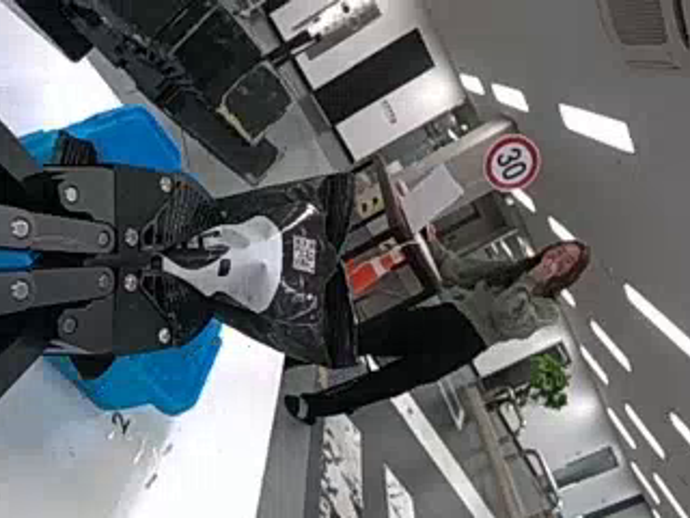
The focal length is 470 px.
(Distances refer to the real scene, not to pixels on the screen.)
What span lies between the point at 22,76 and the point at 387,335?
209.1 centimetres

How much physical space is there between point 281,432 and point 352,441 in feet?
2.54

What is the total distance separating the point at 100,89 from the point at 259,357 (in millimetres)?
440

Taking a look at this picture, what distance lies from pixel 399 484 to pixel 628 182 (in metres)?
3.09

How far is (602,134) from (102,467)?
443.3cm

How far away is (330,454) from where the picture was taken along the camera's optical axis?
8.064 feet

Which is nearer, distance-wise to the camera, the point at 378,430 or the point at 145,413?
the point at 145,413

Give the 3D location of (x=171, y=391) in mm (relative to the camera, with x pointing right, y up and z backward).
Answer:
(-149, -114, -410)

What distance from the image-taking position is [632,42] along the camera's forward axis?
112.47 inches

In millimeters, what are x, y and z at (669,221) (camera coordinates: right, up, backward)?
(2573, 299, -3558)

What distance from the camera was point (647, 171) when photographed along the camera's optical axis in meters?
3.50

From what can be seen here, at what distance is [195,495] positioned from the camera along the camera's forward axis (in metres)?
0.45

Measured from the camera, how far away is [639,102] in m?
3.18

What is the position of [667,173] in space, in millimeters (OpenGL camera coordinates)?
(2347, 621, -3266)

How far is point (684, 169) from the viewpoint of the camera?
10.013 ft

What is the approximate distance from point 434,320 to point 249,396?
182.8 centimetres

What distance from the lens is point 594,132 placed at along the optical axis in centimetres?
401.8

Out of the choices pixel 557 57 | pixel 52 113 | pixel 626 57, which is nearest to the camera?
pixel 52 113

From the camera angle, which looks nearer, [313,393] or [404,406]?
[313,393]

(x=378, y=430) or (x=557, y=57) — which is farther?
(x=557, y=57)

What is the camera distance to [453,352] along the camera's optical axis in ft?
7.66

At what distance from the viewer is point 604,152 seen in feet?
13.27

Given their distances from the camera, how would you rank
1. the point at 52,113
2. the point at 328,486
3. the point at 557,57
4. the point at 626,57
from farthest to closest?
the point at 557,57, the point at 626,57, the point at 328,486, the point at 52,113
